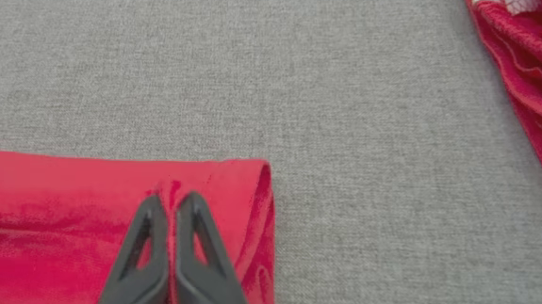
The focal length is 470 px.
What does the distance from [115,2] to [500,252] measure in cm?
21.5

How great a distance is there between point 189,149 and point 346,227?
66mm

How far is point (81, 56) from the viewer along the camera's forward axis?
0.735 ft

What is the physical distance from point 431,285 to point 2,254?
0.135 meters

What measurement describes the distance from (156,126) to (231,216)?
0.069 meters

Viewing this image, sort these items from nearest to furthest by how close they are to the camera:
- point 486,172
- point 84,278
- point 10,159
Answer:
1. point 84,278
2. point 10,159
3. point 486,172

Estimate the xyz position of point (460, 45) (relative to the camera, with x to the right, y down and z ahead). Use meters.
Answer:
(0.081, -0.047, 0.224)

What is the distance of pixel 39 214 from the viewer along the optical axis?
0.132 m

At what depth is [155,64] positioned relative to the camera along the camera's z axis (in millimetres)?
219

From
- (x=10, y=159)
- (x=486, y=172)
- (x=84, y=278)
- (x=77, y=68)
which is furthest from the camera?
(x=77, y=68)

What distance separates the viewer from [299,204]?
176mm

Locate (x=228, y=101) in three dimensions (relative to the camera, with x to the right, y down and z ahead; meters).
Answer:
(-0.018, -0.022, 0.203)

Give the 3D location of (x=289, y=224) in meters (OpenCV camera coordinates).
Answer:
(0.006, 0.025, 0.171)

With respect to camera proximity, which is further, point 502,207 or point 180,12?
point 180,12

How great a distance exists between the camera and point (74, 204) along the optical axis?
0.133m

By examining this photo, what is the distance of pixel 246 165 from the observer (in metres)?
0.165

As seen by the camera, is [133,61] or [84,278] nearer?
[84,278]

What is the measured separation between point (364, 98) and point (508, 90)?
5.2cm

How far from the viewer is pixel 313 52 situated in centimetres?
22.2

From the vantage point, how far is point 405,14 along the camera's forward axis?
0.777 feet

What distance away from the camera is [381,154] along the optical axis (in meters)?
0.189

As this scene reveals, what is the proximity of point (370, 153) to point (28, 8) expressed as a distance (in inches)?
8.28

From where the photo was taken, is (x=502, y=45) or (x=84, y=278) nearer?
(x=84, y=278)
